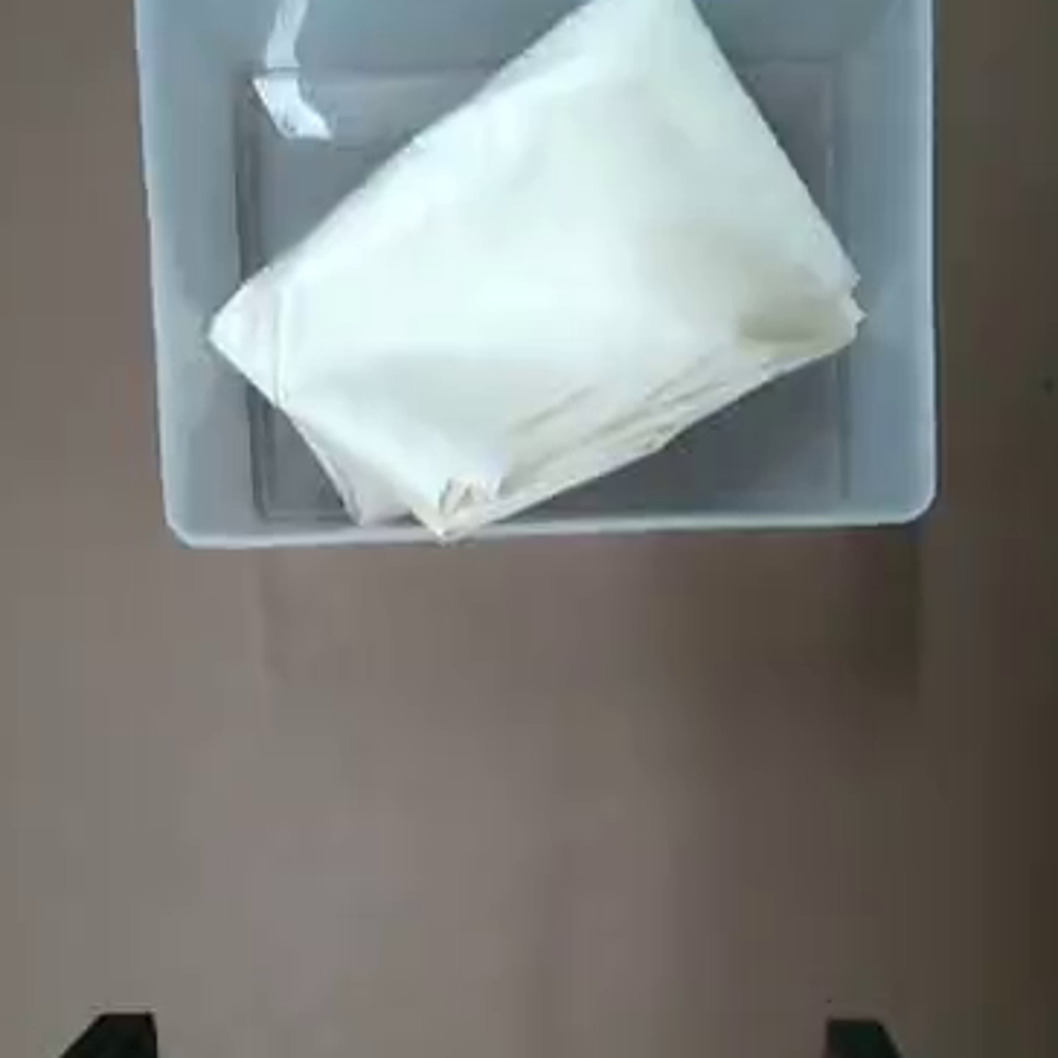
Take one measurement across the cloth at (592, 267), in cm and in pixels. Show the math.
Physical span ≈ 23.7 cm
Endpoints: (328, 469), (769, 132)
Apparent span = √((769 − 328)² + (469 − 132)²) = 555 px
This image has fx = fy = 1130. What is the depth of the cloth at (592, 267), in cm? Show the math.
Depth = focal length × physical span / apparent span = 1130 × 23.7 / 555 = 48.3 cm
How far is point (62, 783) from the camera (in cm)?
58.5
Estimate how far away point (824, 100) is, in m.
0.557
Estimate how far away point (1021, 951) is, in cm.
59.3
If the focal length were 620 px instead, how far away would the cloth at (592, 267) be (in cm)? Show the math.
Depth = focal length × physical span / apparent span = 620 × 23.7 / 555 = 26.5 cm
